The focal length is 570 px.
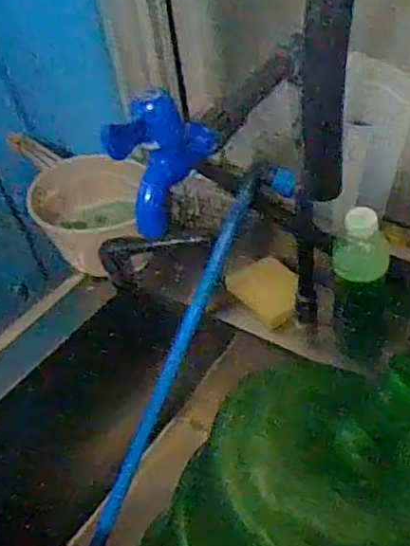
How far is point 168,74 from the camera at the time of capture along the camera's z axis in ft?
2.791

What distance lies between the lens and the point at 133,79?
32.26 inches

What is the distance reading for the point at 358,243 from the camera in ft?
1.769

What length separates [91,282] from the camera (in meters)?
0.799

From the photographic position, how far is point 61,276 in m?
0.799

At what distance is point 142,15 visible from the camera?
0.792 meters
